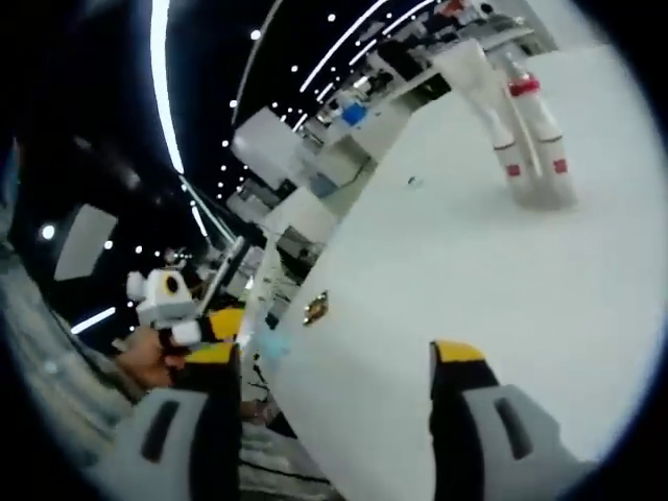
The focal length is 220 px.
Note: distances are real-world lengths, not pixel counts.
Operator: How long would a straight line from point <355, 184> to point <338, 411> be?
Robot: 347.2 cm
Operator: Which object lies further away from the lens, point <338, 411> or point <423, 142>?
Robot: point <423, 142>
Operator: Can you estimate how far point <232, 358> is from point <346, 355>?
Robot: 20.8 cm
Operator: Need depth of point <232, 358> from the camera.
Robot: 8.9 cm
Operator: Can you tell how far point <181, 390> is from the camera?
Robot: 5.6 cm
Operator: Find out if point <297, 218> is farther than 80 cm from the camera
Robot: yes
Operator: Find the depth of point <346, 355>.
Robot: 26.5 cm
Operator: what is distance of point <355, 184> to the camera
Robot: 343.5 cm
